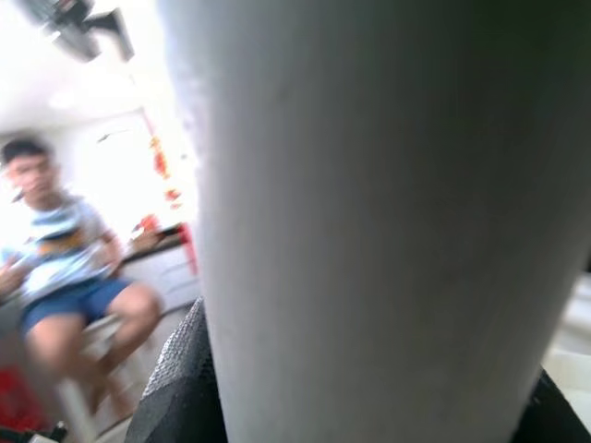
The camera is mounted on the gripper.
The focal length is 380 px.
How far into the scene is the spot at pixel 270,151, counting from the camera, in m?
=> 0.044 m
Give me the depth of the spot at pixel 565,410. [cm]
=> 6.3 cm
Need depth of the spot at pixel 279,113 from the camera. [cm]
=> 4.2 cm
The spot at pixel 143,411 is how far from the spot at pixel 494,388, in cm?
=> 5.6 cm
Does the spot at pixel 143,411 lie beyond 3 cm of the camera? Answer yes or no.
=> yes
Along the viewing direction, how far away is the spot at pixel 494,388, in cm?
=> 5.7 cm
